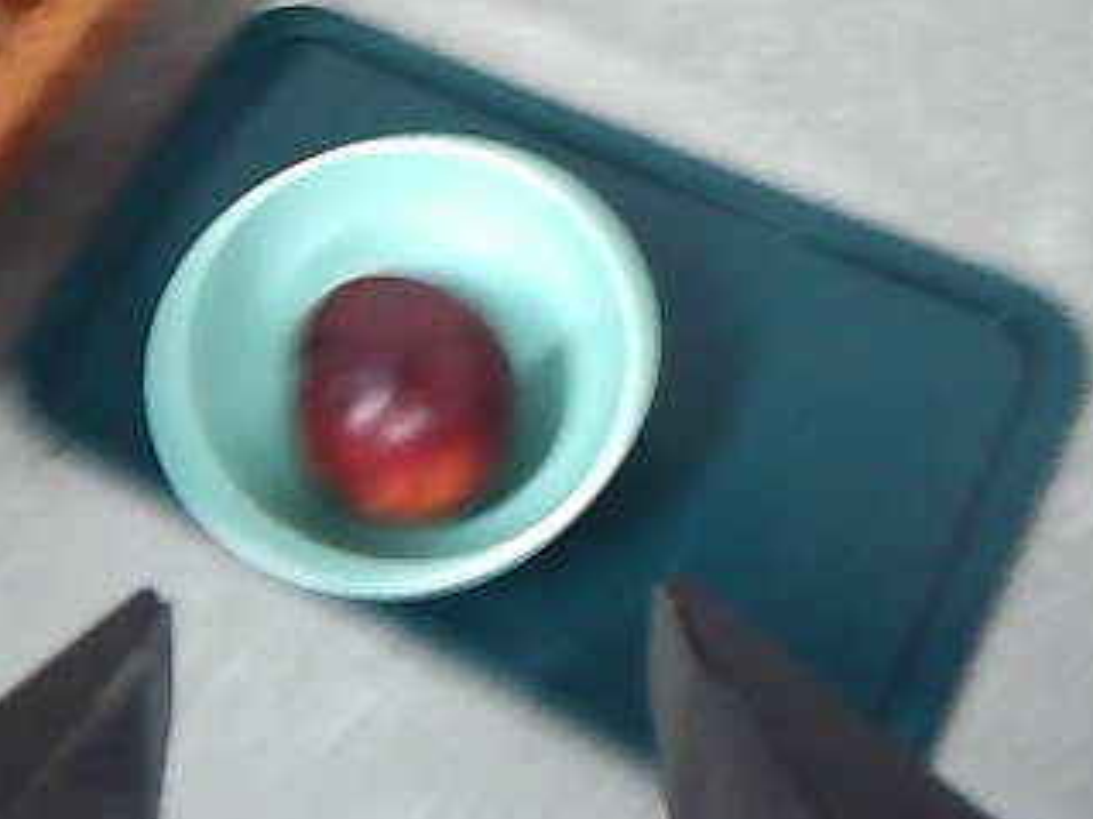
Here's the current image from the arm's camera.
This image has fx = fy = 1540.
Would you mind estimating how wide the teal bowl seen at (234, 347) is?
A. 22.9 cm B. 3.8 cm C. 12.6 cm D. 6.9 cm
C.
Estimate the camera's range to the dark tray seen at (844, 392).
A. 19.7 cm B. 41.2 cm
B.
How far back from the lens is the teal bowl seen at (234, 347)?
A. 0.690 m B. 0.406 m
B.
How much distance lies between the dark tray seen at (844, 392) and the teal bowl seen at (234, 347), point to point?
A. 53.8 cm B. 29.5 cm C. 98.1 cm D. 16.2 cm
D.
